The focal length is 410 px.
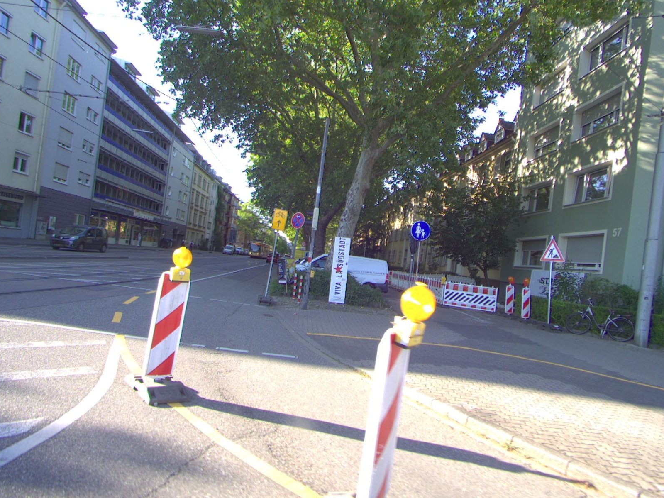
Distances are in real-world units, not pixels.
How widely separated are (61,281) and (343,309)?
8.33 m

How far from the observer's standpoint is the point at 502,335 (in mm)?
11211

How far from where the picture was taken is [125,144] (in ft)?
159

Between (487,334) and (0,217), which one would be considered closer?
(487,334)

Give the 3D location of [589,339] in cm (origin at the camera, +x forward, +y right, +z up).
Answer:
(1216, 771, -262)

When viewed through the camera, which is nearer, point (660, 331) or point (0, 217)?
point (660, 331)

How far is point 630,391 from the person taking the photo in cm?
649

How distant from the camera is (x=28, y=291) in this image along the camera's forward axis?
9280mm

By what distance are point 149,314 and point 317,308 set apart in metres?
5.86

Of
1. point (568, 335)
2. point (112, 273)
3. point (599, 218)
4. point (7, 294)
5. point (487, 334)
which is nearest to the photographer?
point (7, 294)

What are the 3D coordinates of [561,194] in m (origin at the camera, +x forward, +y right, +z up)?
(19.73, 11.07, 2.52)

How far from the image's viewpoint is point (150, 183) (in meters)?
57.1

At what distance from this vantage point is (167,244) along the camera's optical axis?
2287 inches

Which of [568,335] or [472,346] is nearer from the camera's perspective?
[472,346]

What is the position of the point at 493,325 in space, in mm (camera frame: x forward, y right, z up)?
(13545, 5371, -2452)

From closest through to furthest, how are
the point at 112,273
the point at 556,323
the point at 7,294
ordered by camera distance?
1. the point at 7,294
2. the point at 556,323
3. the point at 112,273

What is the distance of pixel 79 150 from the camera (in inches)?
1411

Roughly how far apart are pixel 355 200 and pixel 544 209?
44.8ft

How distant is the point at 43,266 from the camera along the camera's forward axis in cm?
1518

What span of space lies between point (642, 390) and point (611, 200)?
12.1m

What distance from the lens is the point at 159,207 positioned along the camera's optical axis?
5728 centimetres

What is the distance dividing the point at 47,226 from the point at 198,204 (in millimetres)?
44590

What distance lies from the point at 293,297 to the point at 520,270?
574 inches
